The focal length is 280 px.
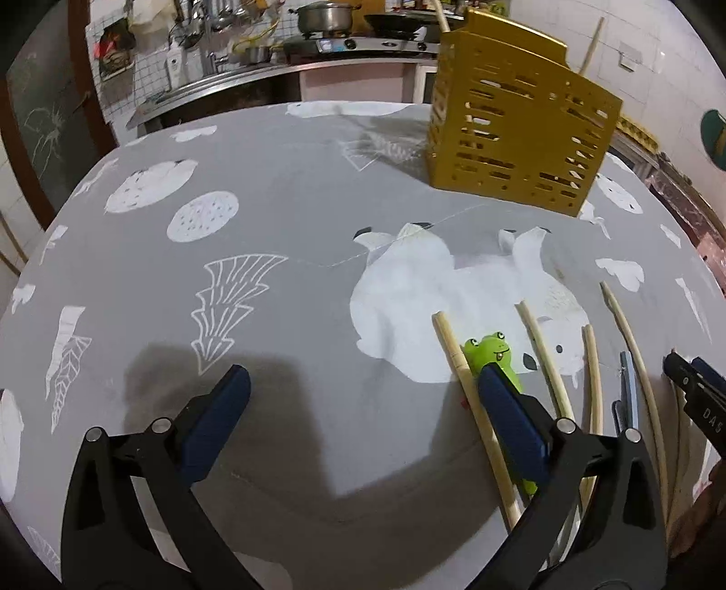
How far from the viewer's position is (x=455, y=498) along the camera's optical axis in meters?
0.085

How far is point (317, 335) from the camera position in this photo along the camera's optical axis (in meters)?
0.130

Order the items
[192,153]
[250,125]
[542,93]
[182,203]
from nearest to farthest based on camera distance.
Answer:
[542,93] < [182,203] < [192,153] < [250,125]

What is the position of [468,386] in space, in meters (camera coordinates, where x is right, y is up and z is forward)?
(0.047, -0.043, 0.113)

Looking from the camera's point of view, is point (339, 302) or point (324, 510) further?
point (339, 302)

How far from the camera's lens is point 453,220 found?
186 mm

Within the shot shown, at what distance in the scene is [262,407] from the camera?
0.352 feet

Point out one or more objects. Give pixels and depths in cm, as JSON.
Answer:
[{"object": "thicker wooden chopstick", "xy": [458, 367], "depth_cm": 11.9}, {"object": "green frog-headed utensil", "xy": [492, 351], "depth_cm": 11.6}]

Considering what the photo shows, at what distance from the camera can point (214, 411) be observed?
79mm

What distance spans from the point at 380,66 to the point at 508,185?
3.749 feet

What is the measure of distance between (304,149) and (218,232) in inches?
5.06

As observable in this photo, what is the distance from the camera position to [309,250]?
0.164 metres

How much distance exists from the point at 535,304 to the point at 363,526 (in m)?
0.145

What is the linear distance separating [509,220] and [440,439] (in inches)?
6.52

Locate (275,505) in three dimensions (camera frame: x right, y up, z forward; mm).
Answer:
(-34, -85, 82)

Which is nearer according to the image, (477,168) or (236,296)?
(236,296)

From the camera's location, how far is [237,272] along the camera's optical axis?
5.98 inches

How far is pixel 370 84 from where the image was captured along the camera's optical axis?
98.0 cm
